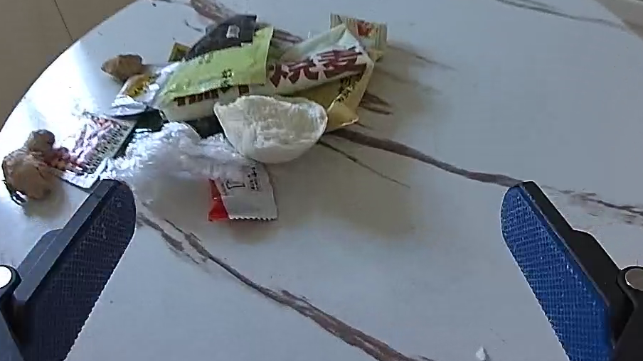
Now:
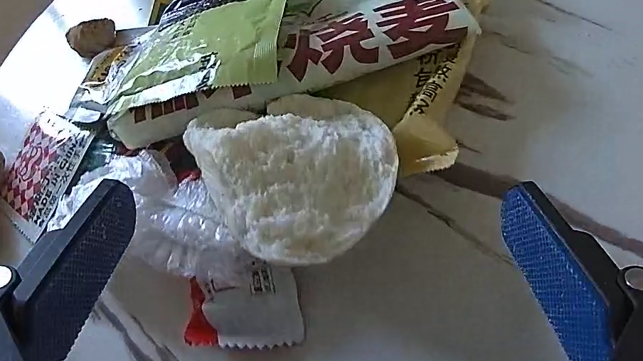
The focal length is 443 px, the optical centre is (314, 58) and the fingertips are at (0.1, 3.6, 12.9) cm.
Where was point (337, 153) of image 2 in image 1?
[297, 113]
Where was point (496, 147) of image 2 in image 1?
[381, 127]
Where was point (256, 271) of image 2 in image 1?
[251, 175]
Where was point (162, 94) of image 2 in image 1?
[198, 90]
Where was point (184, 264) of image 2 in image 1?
[213, 172]
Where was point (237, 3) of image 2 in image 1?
[238, 47]
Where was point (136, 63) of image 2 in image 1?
[174, 77]
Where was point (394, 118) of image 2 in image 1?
[326, 105]
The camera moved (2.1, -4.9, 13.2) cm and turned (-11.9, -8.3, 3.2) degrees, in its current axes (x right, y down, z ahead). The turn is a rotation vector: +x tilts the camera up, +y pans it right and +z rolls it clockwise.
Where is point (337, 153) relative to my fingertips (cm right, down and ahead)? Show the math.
In image 1: (297, 113)
Lens distortion: small
With the camera's turn undone = (297, 113) rotated by (11.9, 8.3, -3.2) degrees = (362, 20)
Parallax in y = 20 − 153 = -133 px
Pixels from centre = 20 − 58 = -38 px
Depth = (focal length × move down − pixels from centre × move ahead) / parallax = (443 × (-4.9) − (-38) × 13.2) / (-133) = (-2170.7 − (-501.6)) / (-133) = -1669.1 / (-133) = 12.5 cm
Right of the camera = (x − centre x) × depth / focal length = (337 − 314) × 12.5 / 443 = 0.6 cm
Down from the camera = (y − centre y) × depth / focal length = (153 − 58) × 12.5 / 443 = 2.7 cm
From the fingertips = (right, down, depth) − fingertips = (0.6, 2.7, 12.5) − (0.1, 3.6, 12.9) = (0.5, -0.9, -0.4) cm
Would the fingertips close on that exact spot? yes
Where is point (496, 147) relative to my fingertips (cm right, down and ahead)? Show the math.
In image 1: (381, 127)
Lens distortion: significant, but it mostly cancels in the depth
With the camera's turn undone = (381, 127) rotated by (11.9, 8.3, -3.2) degrees = (449, 29)
Parallax in y = 29 − 147 = -118 px
Pixels from centre = 29 − 58 = -29 px
Depth = (focal length × move down − pixels from centre × move ahead) / parallax = (443 × (-4.9) − (-29) × 13.2) / (-118) = (-2170.7 − (-382.8)) / (-118) = -1787.9 / (-118) = 15.2 cm
Right of the camera ≈ 6.8 cm
Down from the camera ≈ 3.3 cm
From the fingertips = (right, down, depth) − fingertips = (6.8, 3.3, 15.2) − (0.1, 3.6, 12.9) = (6.7, -0.3, 2.3) cm
Would the fingertips close on that exact spot? no
